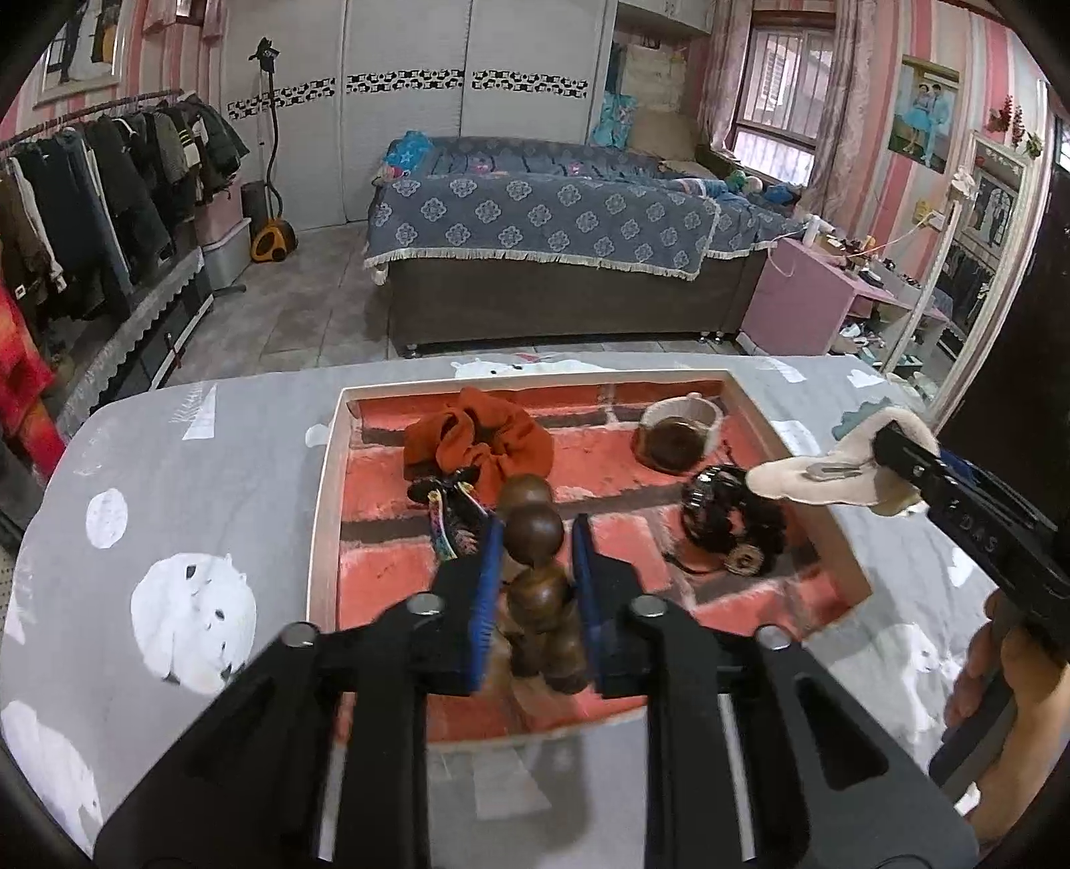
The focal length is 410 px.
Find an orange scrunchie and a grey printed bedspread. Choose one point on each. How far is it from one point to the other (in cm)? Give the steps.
Orange scrunchie: pixel (488, 432), depth: about 27.5 cm
Grey printed bedspread: pixel (477, 197), depth: about 119.3 cm
Difference in the image plane: about 76.5 cm
Depth difference = 119.3 - 27.5 = 91.8 cm
Distance = sqrt(difference in the image plane^2 + depth difference^2) = sqrt(76.5^2 + 91.8^2) = 119.5 cm
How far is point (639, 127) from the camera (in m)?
2.74
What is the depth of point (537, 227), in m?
1.32
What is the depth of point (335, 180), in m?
2.53
